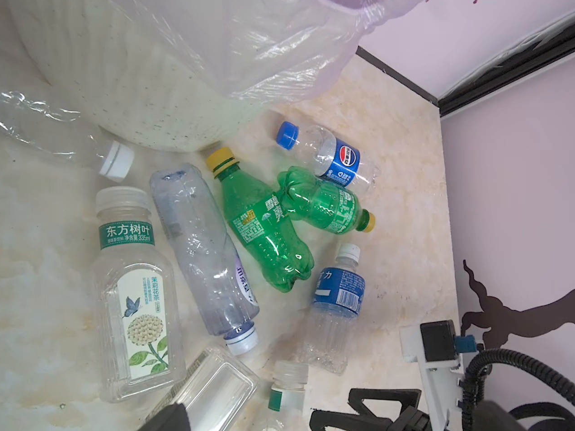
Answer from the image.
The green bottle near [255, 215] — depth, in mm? Around 319 millimetres.
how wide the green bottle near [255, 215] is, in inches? Best guess: 2.2 inches.
